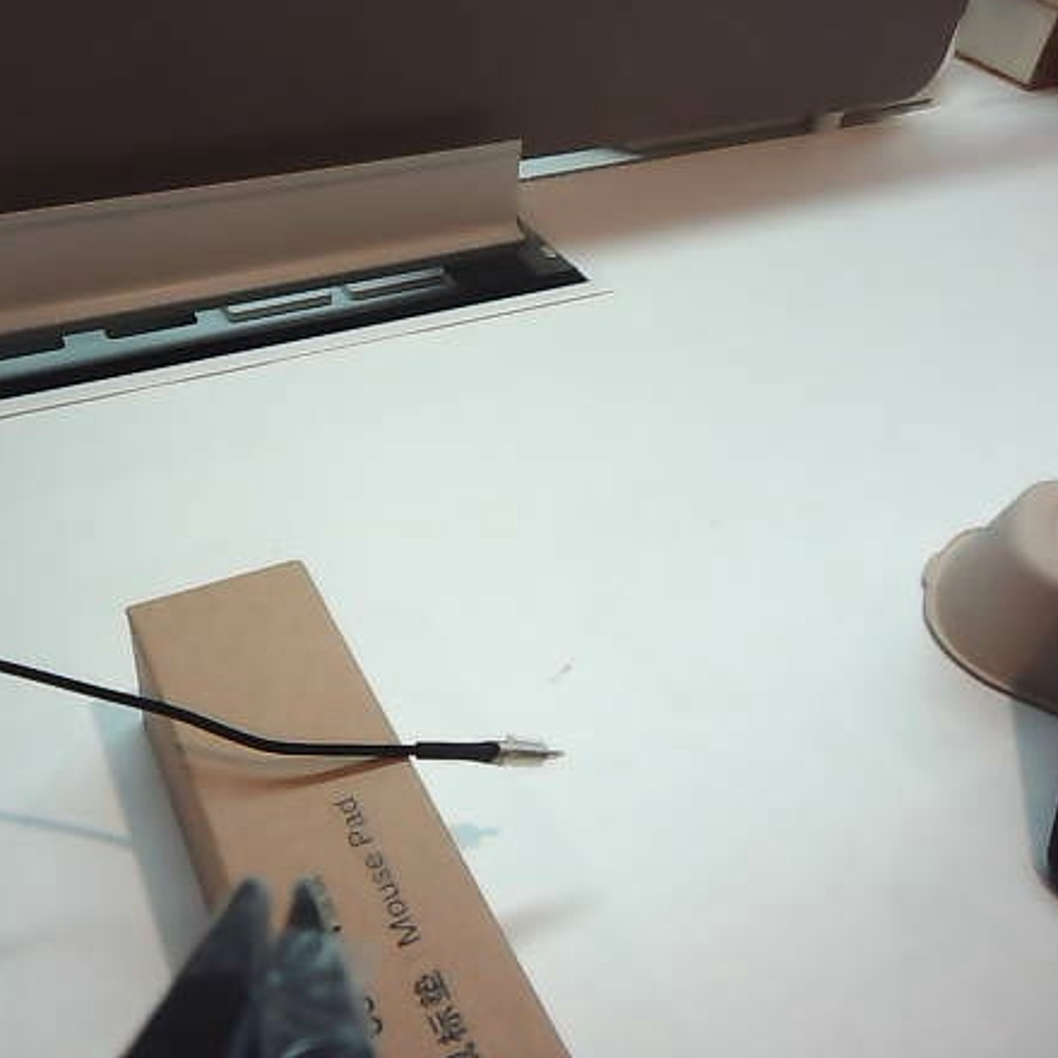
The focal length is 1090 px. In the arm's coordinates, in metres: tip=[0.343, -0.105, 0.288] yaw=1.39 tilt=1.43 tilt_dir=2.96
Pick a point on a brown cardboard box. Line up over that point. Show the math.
Brown cardboard box: at (248, 650)
Going straight down, the gripper lands: below the image
Error right in the image: about -0.037 m
Error up in the image: about 0.208 m
Image right, in the arm's axes = (cos(yaw), sin(yaw)) = (cos(1.39), sin(1.39)) = (0.180, 0.984)
Image up, in the arm's axes = (-sin(yaw), cos(yaw)) = (-0.984, 0.180)
Move = error right * image right + error up * image up = -0.037 * (0.180, 0.984) + 0.208 * (-0.984, 0.180) = (-0.211, 0.001) m
Goal = tip + move = (0.343, -0.105) + (-0.211, 0.001) = (0.132, -0.104) m
Length of the move = sqrt((-0.211)^2 + 0.001^2) = 0.211 m
Lined up already (within 0.02 m)? 0.211 >= 0.02, so no
